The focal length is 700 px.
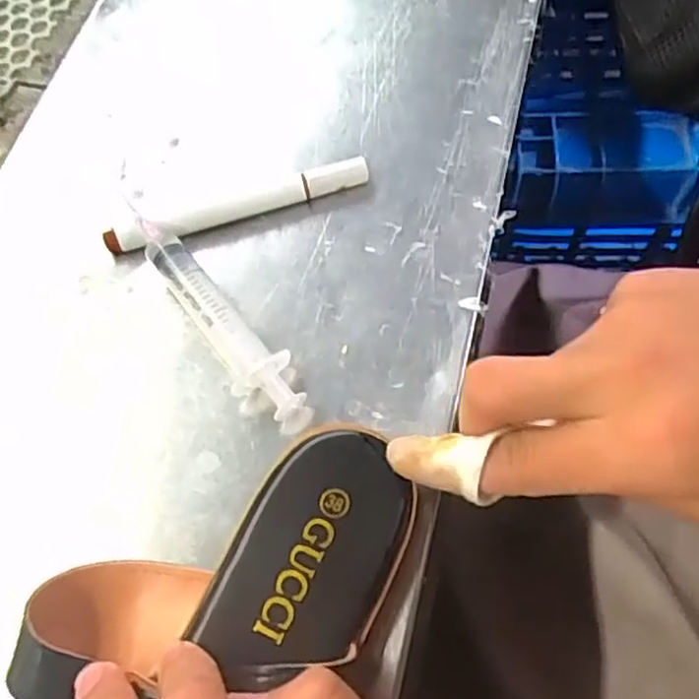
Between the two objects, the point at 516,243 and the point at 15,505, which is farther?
the point at 516,243

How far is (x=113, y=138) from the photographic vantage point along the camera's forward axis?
35.5cm

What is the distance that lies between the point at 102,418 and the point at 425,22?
26.8 cm

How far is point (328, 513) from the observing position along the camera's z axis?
0.252 m

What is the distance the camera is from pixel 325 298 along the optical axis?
0.311m

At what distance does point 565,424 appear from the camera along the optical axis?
0.224m

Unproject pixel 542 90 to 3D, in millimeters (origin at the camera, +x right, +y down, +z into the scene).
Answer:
(135, -181, 488)

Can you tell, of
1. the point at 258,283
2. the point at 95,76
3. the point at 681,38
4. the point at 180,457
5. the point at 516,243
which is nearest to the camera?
the point at 180,457

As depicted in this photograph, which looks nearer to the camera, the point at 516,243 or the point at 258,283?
the point at 258,283

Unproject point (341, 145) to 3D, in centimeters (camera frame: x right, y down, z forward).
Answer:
(-0.4, -10.2, 34.9)

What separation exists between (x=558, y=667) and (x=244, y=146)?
308 millimetres

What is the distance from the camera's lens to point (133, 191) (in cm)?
34.2

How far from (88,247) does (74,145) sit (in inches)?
2.61

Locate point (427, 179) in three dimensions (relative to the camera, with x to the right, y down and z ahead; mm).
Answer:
(37, -81, 334)

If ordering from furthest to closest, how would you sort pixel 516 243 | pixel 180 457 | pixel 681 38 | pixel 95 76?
pixel 516 243 > pixel 681 38 > pixel 95 76 > pixel 180 457

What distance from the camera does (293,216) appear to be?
333 millimetres

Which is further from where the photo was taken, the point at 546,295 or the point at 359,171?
the point at 546,295

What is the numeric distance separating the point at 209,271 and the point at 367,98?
0.126m

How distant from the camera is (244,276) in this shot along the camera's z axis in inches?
12.61

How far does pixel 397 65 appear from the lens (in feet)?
1.212

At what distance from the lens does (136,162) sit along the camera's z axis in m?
0.349

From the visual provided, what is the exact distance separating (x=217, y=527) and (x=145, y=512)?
30 mm

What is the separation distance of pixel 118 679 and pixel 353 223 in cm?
20.8
